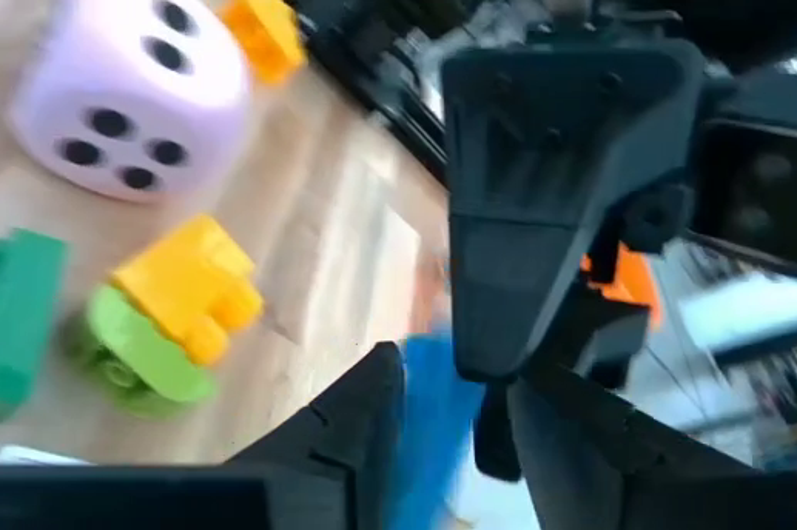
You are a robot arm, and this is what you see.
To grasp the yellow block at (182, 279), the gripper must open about 6 centimeters.
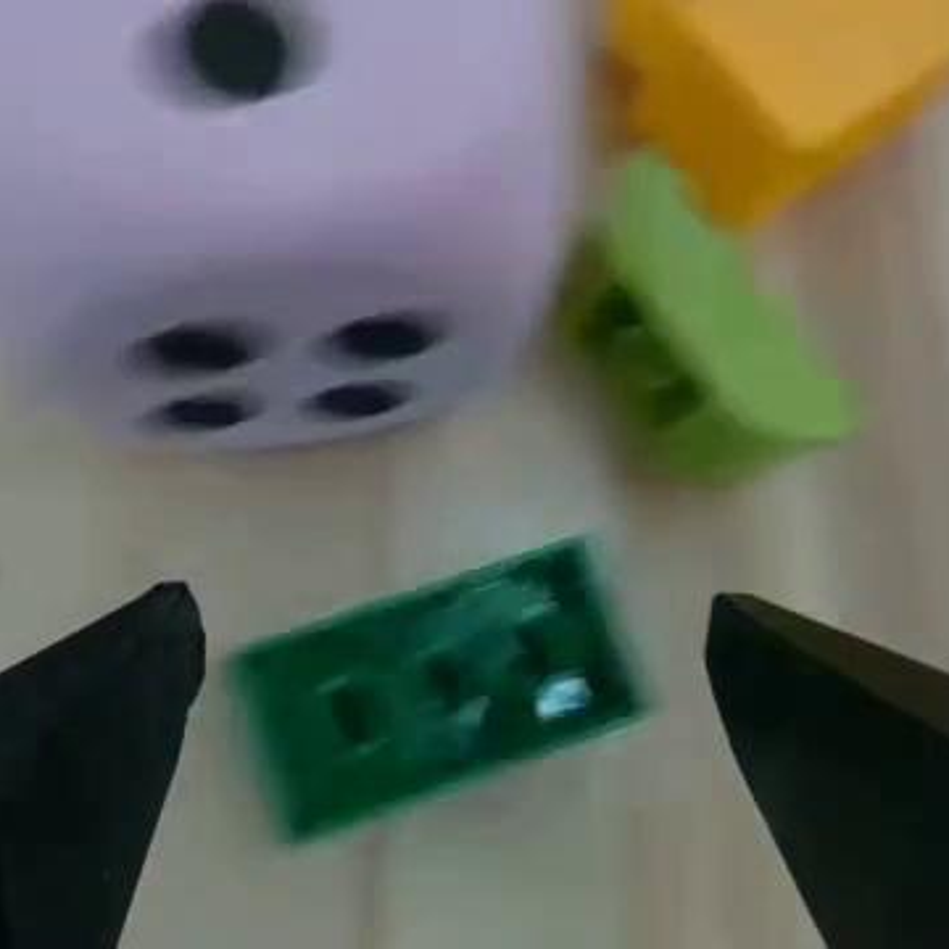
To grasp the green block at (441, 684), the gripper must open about 3 centimeters.
